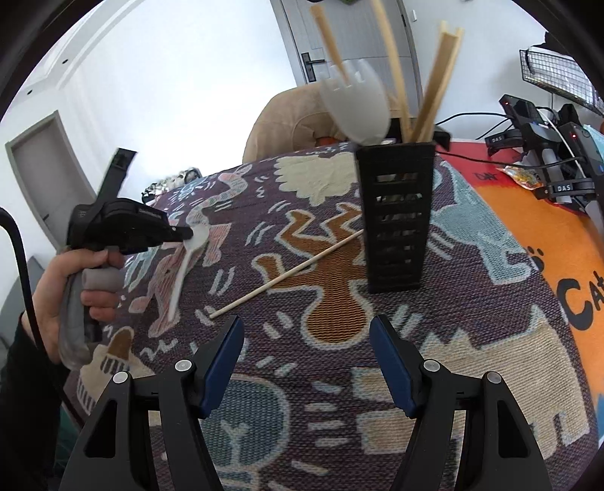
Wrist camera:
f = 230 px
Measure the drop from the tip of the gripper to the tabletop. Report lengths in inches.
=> 1.8 inches
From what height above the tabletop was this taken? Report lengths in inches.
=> 6.3 inches
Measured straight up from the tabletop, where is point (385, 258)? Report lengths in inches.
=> 1.5 inches
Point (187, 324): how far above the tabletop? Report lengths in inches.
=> 0.0 inches
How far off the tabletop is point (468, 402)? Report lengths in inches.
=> 2.8 inches
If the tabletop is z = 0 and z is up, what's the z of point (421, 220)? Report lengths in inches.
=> 2.7 inches
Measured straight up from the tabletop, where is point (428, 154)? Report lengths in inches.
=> 4.5 inches
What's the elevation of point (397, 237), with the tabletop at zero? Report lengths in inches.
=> 2.3 inches
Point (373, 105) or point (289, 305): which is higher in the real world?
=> point (373, 105)
